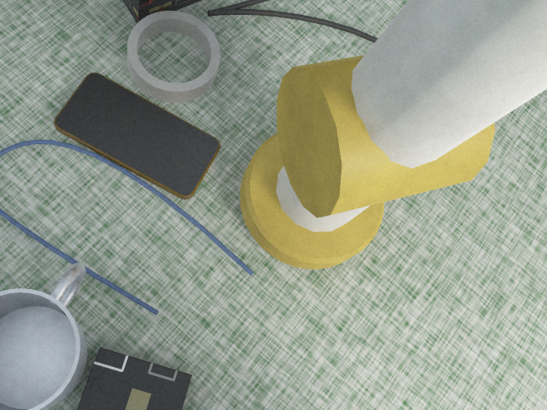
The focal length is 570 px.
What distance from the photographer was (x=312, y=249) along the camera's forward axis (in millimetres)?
534

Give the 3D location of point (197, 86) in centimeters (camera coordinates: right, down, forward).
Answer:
(-7.7, -12.0, 56.9)

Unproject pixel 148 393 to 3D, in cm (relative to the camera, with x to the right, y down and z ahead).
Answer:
(-10.4, 15.7, 47.0)

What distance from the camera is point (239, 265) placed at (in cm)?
54.6

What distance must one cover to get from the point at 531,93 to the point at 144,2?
413mm

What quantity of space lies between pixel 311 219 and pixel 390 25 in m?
0.23

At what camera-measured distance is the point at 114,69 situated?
0.58 meters

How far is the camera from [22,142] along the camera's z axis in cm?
52.9

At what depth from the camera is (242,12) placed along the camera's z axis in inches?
24.85

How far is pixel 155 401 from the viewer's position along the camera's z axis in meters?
0.47

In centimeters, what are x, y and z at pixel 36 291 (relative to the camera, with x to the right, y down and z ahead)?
(-17.8, 6.5, 42.0)

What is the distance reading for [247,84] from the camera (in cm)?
61.1

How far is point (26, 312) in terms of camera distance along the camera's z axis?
1.594 ft

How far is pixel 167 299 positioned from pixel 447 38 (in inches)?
13.90

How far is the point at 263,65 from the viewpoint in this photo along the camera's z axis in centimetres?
62.3

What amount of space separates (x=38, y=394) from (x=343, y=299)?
0.950 feet

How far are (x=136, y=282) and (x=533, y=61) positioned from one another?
0.39 metres
